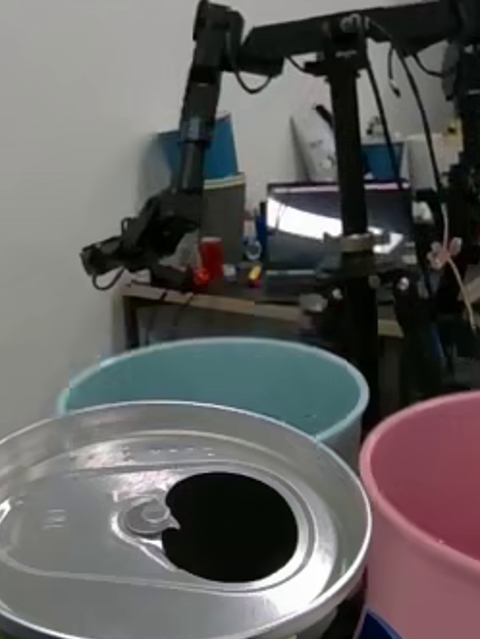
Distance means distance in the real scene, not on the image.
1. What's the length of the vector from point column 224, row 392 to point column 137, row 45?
1.62 meters.
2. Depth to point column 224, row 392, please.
0.48 meters.
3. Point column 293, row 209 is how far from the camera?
1.99 meters.
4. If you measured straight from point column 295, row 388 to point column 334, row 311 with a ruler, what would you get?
0.47 meters.
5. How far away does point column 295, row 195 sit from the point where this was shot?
2.00 meters.
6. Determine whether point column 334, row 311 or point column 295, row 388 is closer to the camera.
Point column 295, row 388.
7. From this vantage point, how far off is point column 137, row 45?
1.91 meters.
